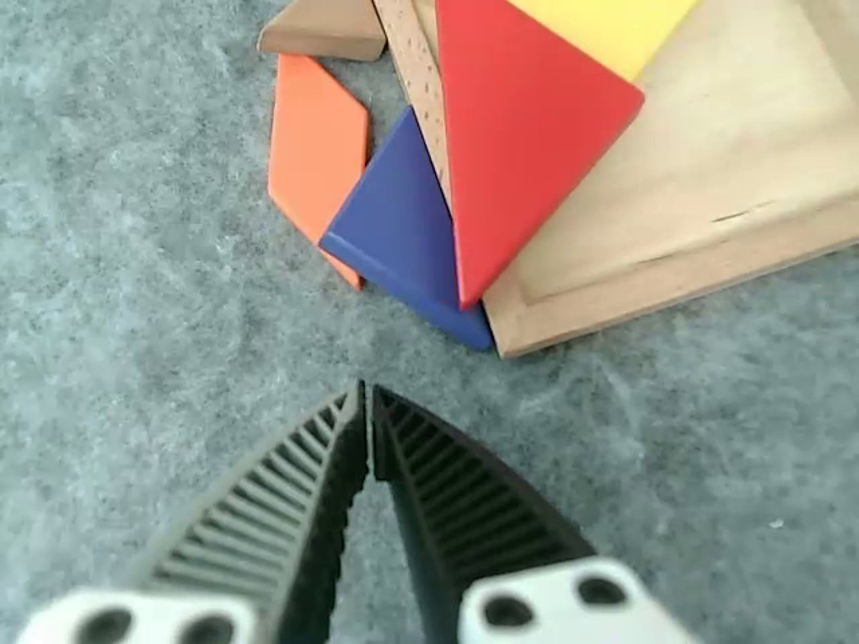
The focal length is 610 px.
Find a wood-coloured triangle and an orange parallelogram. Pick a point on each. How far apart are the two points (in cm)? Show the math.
Wood-coloured triangle: at (329, 27), depth ≈ 15.1 cm
Orange parallelogram: at (316, 149), depth ≈ 14.9 cm
Gap in the image plane ≈ 3.1 cm
Depth gap = 15.1 - 14.9 = 0.2 cm
Total distance = √(gap in the image plane² + depth gap²) = √(3.1² + 0.2²) = 3.1 cm
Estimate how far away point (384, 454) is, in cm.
11.0
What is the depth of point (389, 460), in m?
0.11
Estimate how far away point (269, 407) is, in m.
0.14
